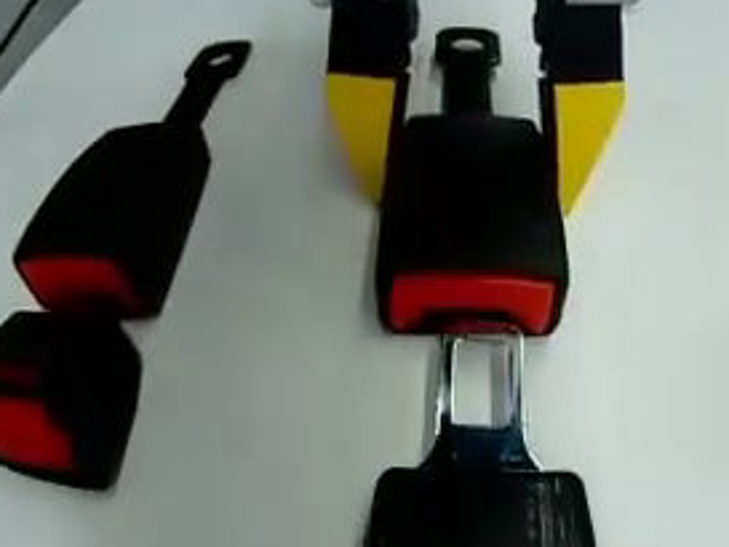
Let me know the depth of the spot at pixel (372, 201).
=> The camera is separated from the spot at pixel (372, 201) by 197mm.
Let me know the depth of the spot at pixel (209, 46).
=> The camera is separated from the spot at pixel (209, 46) by 261mm.
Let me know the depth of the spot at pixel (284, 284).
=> The camera is separated from the spot at pixel (284, 284) by 179mm.
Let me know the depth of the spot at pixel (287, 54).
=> The camera is separated from the spot at pixel (287, 54) by 264mm.
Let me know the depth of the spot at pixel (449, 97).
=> The camera is separated from the spot at pixel (449, 97) by 204mm.
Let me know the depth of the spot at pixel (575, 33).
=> The camera is separated from the spot at pixel (575, 33) by 141mm.
